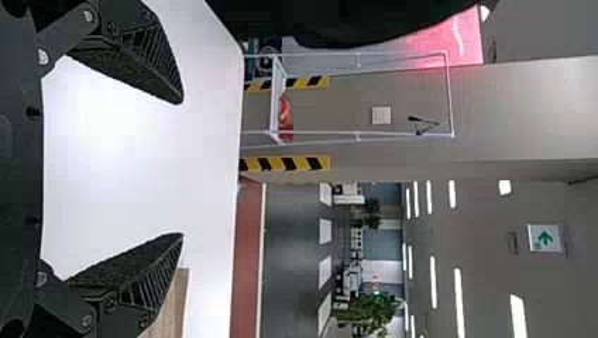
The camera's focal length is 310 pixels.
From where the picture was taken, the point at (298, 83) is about 2.36 m away.
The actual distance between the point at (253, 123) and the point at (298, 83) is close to 0.46 m.
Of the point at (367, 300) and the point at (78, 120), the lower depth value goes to the point at (78, 120).
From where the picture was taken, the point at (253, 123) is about 2.37 m away.
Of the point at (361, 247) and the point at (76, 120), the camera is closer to the point at (76, 120).
